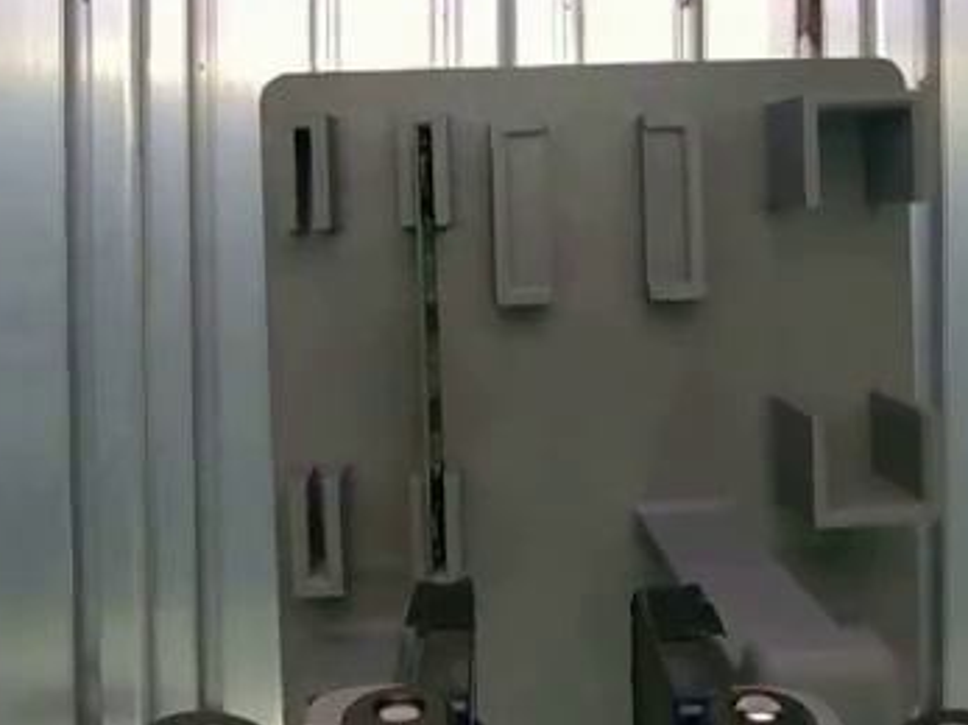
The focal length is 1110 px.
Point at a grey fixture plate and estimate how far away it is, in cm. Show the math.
Pixel: (648, 302)
Edges: (275, 413), (911, 390)
Span in pixels = √((911 - 275)² + (413 - 390)²) = 636 px
Real span ≈ 20.5 cm
Depth = focal length × real span / span in pixels = 1110 × 20.5 / 636 = 35.8 cm
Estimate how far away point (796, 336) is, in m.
0.355
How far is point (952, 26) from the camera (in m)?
0.364
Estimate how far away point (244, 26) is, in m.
0.359
